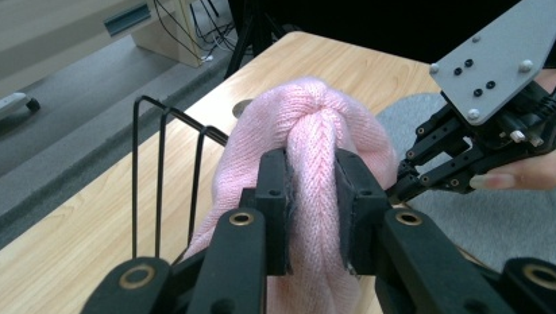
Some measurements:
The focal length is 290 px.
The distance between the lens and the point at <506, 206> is 30.7 cm.
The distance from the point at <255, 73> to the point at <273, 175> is 45.2 cm.
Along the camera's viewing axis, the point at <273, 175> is 8.6 cm out.
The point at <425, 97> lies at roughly 42.7 cm from the camera.
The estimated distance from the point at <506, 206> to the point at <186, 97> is 138.3 cm.
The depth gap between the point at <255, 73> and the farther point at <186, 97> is 94.2 cm.
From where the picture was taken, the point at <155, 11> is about 132.4 cm away.
